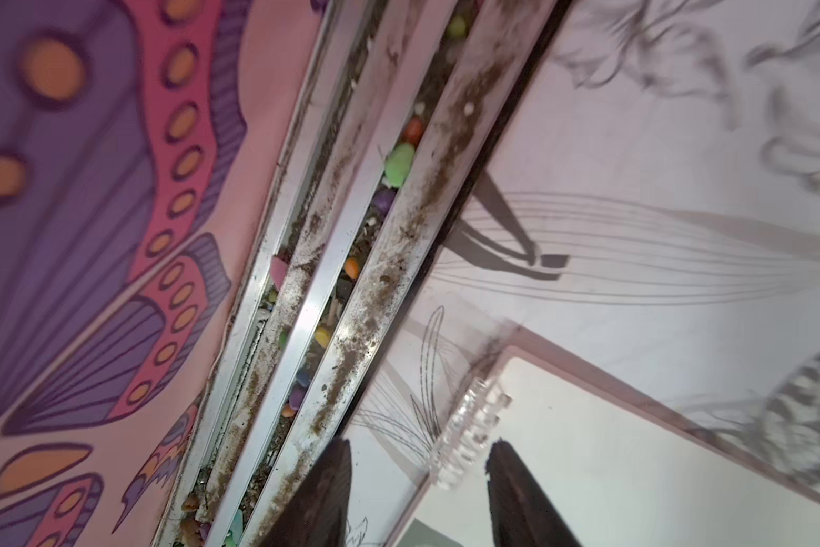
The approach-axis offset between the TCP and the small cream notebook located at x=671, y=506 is 22 mm.
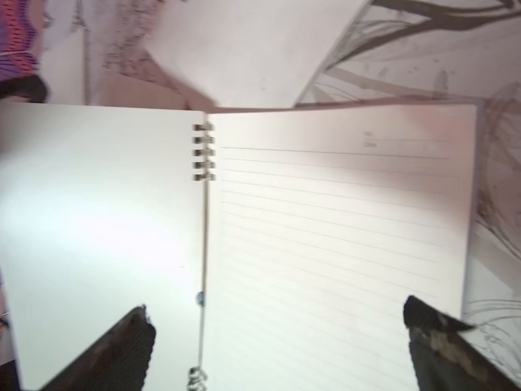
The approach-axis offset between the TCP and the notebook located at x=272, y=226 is 98 mm.
